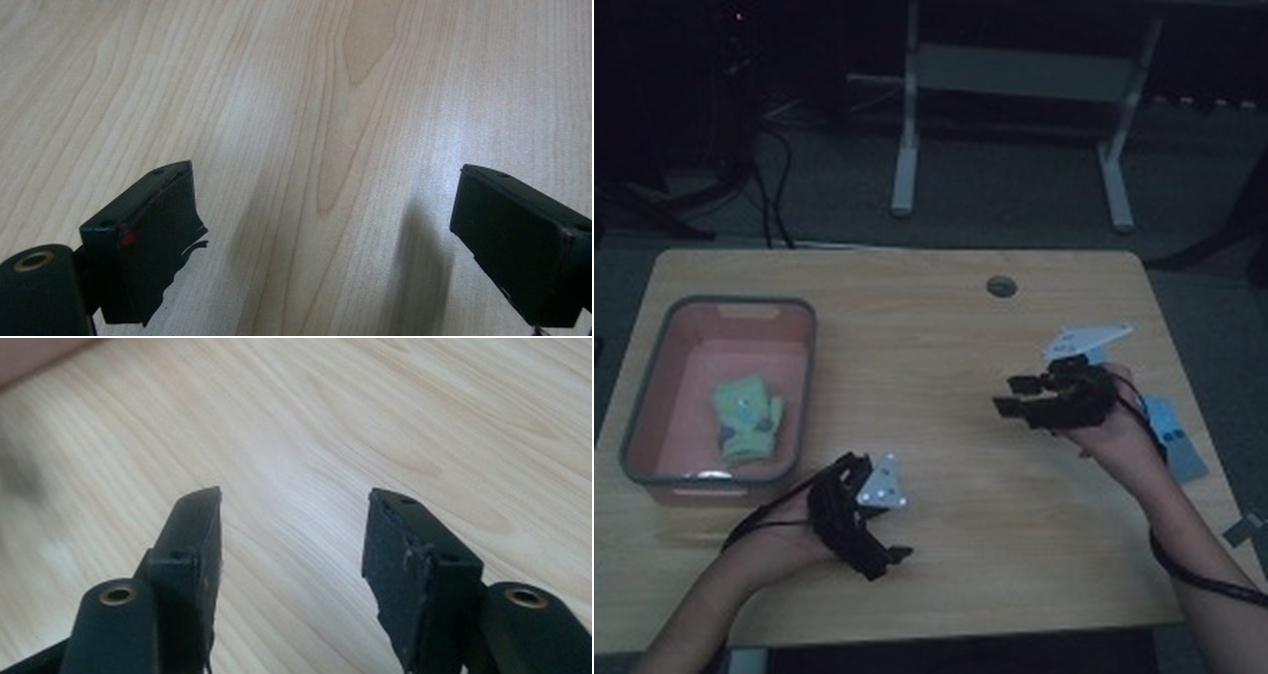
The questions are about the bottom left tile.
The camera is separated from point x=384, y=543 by 3.8 inches.
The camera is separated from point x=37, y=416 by 10.1 inches.
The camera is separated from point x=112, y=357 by 11.2 inches.
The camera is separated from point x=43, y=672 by 2.4 inches.
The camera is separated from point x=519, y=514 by 8.5 inches.
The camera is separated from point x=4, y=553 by 8.2 inches.
